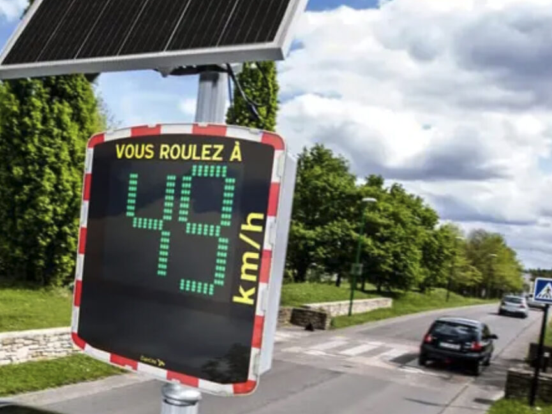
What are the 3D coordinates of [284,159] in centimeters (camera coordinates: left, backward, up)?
(-4, -260, 23)

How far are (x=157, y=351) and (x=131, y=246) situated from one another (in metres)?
0.61

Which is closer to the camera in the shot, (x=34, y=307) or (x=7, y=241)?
(x=34, y=307)

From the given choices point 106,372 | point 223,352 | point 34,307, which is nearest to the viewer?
point 223,352

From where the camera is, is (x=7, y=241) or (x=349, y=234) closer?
(x=7, y=241)

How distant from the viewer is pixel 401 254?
45970 mm

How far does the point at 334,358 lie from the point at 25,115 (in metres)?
13.6

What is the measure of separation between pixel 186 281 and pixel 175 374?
48 cm

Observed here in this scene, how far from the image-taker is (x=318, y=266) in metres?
43.5

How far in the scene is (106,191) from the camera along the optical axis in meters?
3.24

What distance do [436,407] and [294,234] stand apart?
28.4 m

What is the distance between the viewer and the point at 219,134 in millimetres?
2802

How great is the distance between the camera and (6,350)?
11.4 metres

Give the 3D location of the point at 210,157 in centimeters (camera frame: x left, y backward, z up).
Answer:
(34, -285, 26)

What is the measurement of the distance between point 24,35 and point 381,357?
57.5ft

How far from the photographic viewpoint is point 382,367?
58.7ft

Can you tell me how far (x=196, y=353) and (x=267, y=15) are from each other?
198 cm

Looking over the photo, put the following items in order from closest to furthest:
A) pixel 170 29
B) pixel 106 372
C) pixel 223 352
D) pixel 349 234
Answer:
pixel 223 352, pixel 170 29, pixel 106 372, pixel 349 234

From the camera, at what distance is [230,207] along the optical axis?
277cm

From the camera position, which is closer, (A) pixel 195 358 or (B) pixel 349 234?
(A) pixel 195 358

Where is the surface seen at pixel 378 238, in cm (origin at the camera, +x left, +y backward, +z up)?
(-841, -4534, -258)

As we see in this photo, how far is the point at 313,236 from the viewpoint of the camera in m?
41.4

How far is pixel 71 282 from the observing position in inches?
813
